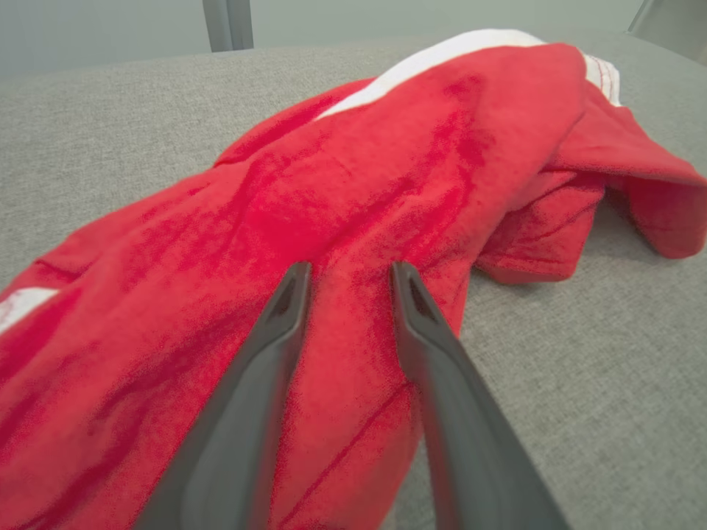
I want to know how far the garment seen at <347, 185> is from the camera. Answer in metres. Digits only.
0.106
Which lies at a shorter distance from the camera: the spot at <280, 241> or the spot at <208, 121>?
spot at <280, 241>
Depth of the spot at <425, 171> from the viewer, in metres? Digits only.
0.112
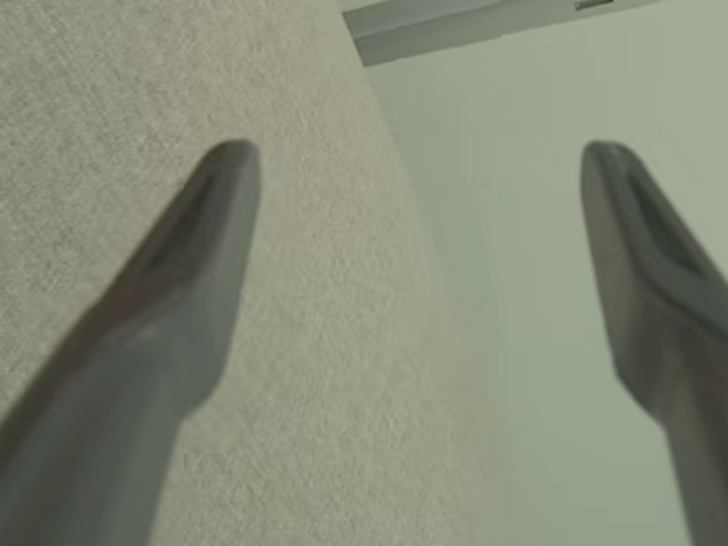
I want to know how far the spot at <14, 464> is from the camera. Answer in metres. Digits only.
0.069
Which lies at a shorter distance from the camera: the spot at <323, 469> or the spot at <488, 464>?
spot at <323, 469>
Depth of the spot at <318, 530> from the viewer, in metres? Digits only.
0.305
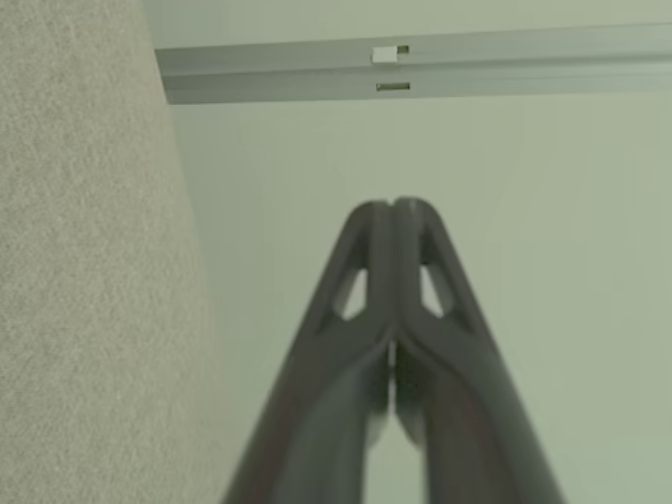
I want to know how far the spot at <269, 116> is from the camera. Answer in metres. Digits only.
0.778
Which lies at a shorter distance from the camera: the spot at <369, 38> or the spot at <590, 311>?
spot at <369, 38>
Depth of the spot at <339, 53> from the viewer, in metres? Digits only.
0.713
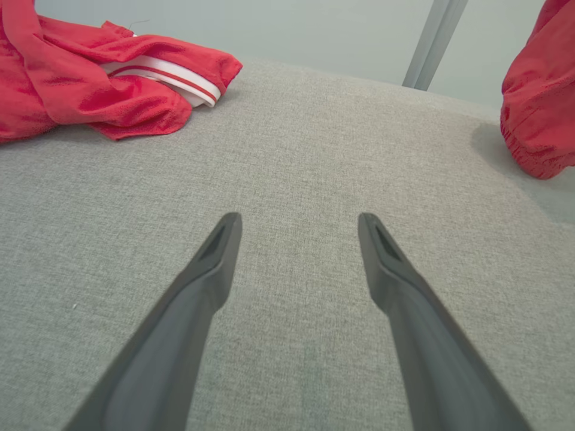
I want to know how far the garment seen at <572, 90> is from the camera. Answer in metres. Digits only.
0.209
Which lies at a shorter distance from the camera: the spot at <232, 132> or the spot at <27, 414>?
spot at <27, 414>
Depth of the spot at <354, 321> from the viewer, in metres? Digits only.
0.161
